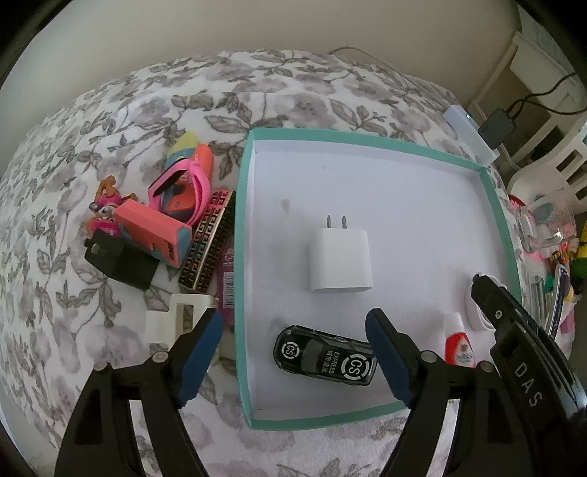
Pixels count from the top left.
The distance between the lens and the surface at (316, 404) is 145 mm.
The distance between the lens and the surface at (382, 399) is 148 mm.
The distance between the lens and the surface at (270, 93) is 240 mm.
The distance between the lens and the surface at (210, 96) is 233 mm.
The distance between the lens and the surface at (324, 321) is 164 mm.
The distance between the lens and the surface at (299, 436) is 136 mm.
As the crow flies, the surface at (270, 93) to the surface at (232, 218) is 194 mm.
